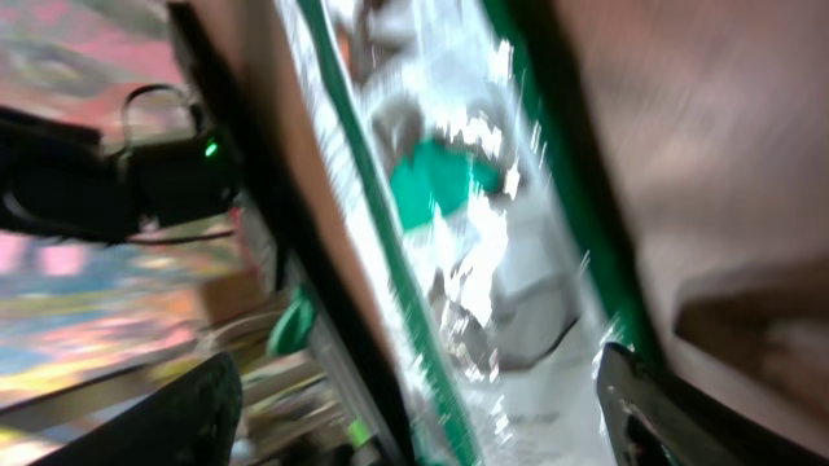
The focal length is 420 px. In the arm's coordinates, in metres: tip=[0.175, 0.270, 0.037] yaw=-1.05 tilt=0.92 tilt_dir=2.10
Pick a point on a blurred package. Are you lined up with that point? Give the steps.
Blurred package: at (500, 246)
Where the gripper would land if it went straight down: (509, 329)
Error right in the picture ≈ -0.007 m
Error up in the picture ≈ 0.021 m
Picture right, in the arm's axes = (cos(yaw), sin(yaw)) = (cos(-1.05), sin(-1.05)) = (0.498, -0.867)
Picture up, in the arm's axes = (-sin(yaw), cos(yaw)) = (0.867, 0.498)
Move = error right × picture right + error up × picture up = -0.007 × (0.498, -0.867) + 0.021 × (0.867, 0.498) = (0.015, 0.017) m
Target = tip + move = (0.175, 0.270) + (0.015, 0.017) = (0.190, 0.287) m
Distance to move = √(0.015² + 0.017²) = 0.023 m
Lined up (within 0.02 m)? 0.023 ≥ 0.02, so no
